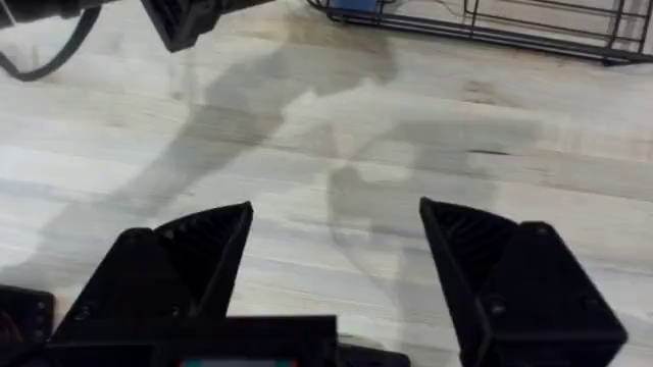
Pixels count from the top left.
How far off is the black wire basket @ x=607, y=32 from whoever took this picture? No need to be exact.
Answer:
17 inches.
